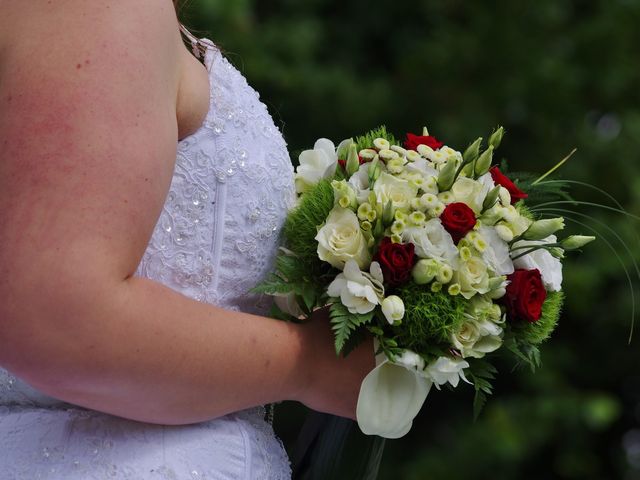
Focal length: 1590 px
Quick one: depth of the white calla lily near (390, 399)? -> Around 1350 mm
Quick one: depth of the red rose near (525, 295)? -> Around 1365 mm
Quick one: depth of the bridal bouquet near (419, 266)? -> Around 1334 mm
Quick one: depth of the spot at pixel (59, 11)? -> Around 1171 mm
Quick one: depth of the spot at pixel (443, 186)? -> Around 1393 mm
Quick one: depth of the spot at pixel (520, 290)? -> Around 1370 mm
